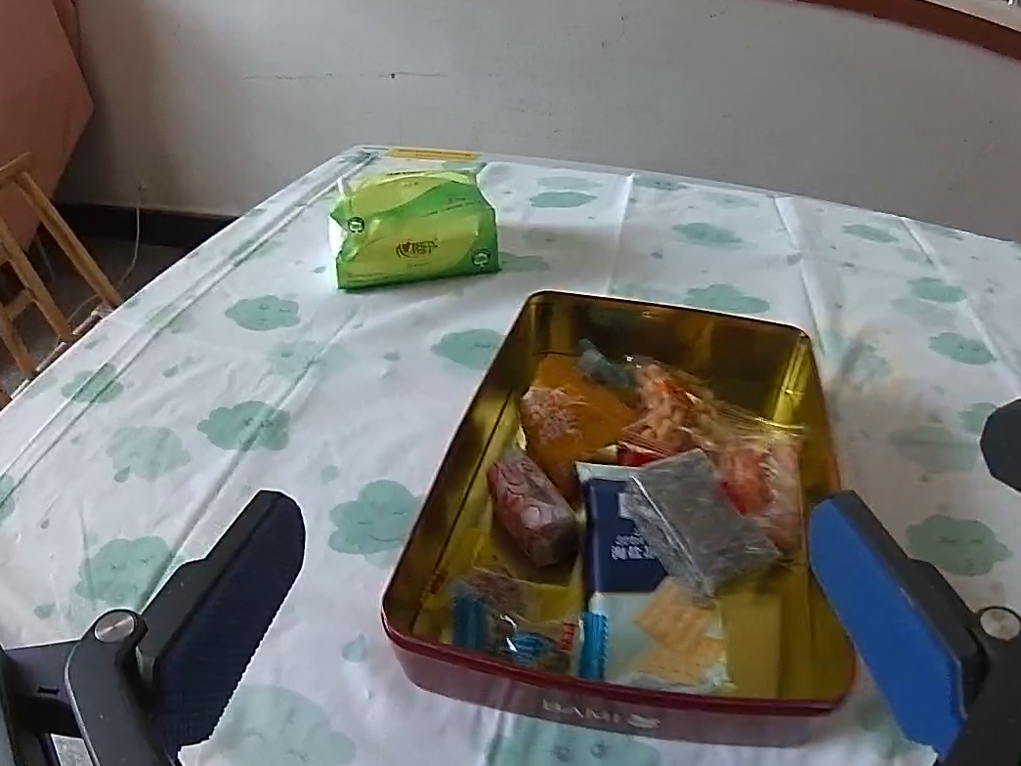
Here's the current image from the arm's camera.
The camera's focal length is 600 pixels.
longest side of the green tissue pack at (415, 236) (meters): 0.14
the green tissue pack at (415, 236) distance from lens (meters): 0.46
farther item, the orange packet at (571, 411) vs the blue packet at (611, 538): orange packet
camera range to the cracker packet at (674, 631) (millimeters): 218
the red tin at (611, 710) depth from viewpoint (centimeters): 18
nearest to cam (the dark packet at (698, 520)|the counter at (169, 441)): dark packet
